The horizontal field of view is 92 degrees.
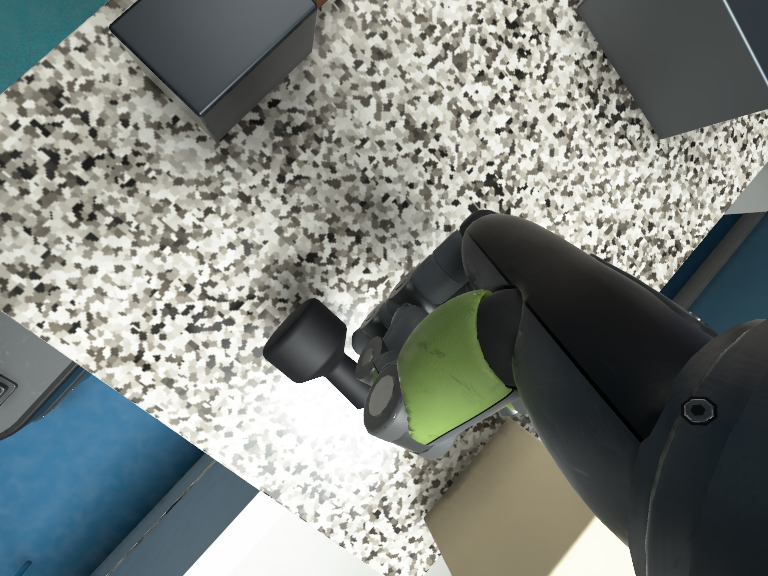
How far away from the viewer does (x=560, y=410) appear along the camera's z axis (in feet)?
0.216

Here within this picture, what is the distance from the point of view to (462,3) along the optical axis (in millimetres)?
244

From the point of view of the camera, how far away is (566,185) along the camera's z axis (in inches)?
10.94

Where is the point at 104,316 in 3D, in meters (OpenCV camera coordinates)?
(-0.158, 0.016, 0.211)

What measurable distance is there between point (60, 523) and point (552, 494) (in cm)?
134.6

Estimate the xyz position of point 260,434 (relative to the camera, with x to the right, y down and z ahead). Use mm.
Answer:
(-80, 94, 240)

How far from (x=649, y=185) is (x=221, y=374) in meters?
0.347

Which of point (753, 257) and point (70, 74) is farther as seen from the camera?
point (753, 257)

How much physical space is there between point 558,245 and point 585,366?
0.041 meters

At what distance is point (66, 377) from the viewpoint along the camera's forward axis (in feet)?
2.494

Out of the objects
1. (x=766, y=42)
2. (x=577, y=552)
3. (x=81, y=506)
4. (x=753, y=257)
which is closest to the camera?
(x=577, y=552)

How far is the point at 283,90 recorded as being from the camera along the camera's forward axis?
222 mm

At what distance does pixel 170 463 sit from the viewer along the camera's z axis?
1.056m

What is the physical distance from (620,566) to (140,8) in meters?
0.362

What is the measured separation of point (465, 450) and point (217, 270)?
216mm

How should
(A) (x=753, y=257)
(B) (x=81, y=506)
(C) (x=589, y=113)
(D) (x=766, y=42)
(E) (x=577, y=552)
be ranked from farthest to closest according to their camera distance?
(A) (x=753, y=257) → (B) (x=81, y=506) → (C) (x=589, y=113) → (D) (x=766, y=42) → (E) (x=577, y=552)

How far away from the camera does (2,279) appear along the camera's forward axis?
0.197 metres

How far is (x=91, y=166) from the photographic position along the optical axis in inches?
7.94

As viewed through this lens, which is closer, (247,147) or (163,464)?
(247,147)

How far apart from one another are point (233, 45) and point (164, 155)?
0.075m

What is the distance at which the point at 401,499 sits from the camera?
27.1cm

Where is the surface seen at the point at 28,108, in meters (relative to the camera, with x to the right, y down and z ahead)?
(-0.183, -0.093, 0.192)

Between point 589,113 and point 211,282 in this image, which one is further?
point 589,113
